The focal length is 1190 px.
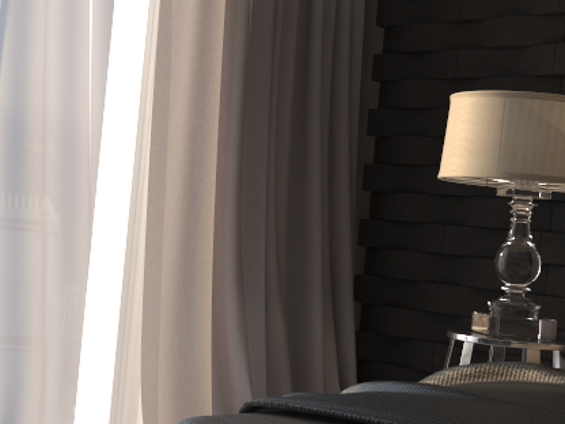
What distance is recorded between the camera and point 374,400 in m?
1.73

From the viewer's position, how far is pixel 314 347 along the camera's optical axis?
4024mm

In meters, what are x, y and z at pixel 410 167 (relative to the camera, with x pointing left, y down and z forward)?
(-0.45, -0.16, 4.18)

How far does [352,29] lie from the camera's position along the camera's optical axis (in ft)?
14.2

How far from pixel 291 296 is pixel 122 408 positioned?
0.74m

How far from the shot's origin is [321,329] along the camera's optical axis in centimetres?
403

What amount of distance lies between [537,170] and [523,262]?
29cm

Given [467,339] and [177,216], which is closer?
[467,339]

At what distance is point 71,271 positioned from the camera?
3457 millimetres

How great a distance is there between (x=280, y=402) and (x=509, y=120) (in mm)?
1460

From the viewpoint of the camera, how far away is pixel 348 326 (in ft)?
13.8

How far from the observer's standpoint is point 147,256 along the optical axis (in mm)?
3668

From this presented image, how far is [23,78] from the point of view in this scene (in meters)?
3.28

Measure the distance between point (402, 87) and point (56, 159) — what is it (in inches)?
52.7

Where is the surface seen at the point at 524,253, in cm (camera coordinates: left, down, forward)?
(-64, 11, 313)

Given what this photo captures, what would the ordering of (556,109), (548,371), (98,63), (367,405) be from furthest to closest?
(98,63)
(556,109)
(548,371)
(367,405)

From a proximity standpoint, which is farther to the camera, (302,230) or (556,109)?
(302,230)

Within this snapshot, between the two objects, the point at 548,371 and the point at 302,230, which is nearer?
the point at 548,371

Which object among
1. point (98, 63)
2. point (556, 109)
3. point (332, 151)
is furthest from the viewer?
point (332, 151)

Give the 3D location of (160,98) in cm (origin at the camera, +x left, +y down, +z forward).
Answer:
(37, -35, 366)

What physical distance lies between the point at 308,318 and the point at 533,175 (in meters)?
1.29

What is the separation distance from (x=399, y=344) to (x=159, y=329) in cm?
90

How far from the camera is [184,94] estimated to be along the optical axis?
374 centimetres
